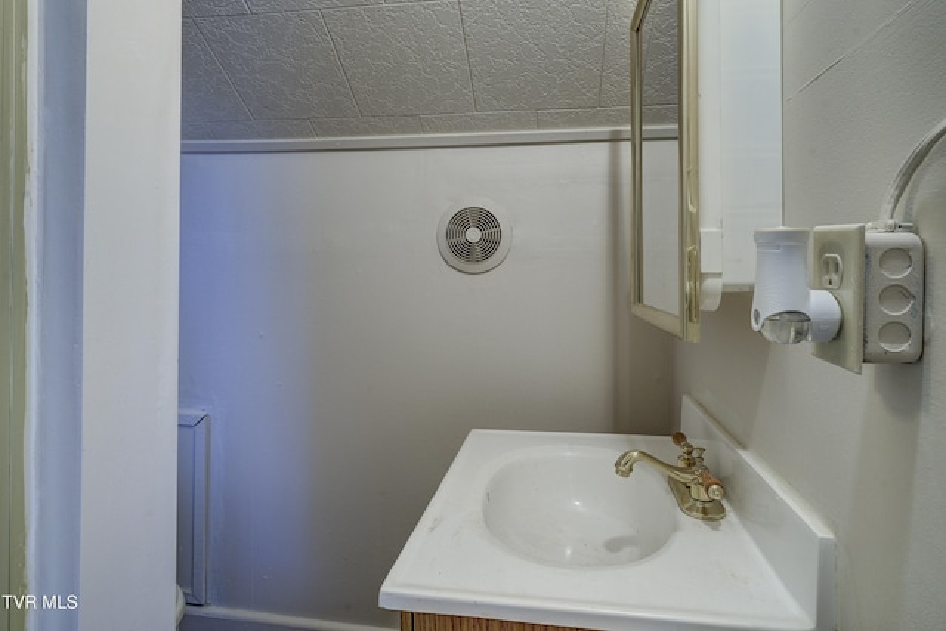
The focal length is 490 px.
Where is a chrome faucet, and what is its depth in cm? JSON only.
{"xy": [683, 478], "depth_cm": 68.7}
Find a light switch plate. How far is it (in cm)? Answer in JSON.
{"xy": [843, 287], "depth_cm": 42.5}
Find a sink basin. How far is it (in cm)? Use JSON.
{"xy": [578, 509], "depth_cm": 82.4}
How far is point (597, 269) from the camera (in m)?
1.14
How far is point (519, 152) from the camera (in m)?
1.15
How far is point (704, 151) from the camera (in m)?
0.60
